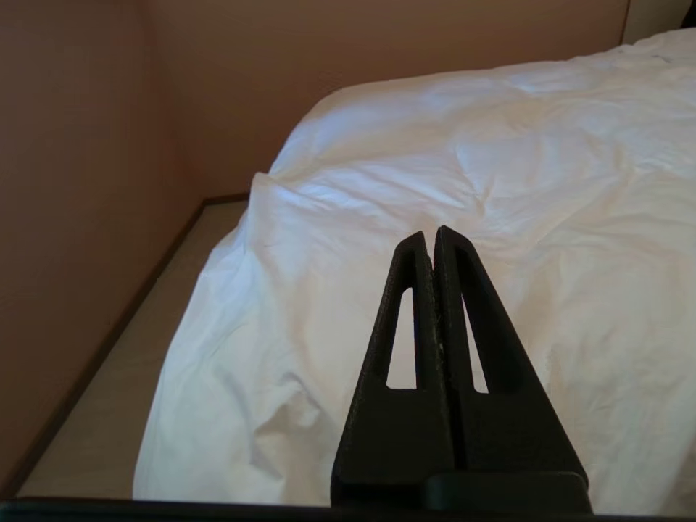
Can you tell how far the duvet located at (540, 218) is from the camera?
About 0.61 m.
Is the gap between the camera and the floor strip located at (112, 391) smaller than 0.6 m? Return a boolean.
False
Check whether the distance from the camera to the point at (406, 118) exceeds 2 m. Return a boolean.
False
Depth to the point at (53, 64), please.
About 1.61 m.
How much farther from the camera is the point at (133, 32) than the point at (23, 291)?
About 0.90 m.
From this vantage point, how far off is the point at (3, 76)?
About 1.38 m.
